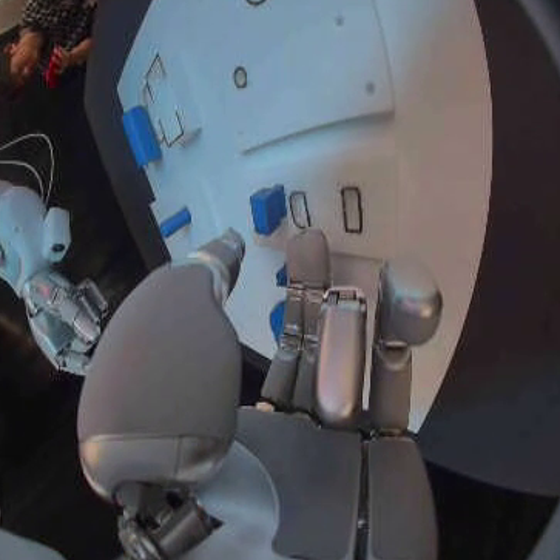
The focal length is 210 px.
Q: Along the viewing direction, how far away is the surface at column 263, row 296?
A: 9.1 inches.
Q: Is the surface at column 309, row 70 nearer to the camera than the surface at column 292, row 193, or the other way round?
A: The surface at column 309, row 70.
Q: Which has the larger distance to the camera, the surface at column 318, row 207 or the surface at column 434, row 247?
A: The surface at column 318, row 207.
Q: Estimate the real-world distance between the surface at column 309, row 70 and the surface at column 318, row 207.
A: 2.7 inches.
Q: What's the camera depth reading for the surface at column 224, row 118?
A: 5.6 inches.
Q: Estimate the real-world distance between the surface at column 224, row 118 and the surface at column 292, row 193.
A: 2.9 inches.
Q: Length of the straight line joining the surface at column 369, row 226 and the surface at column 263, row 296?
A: 5.5 inches.
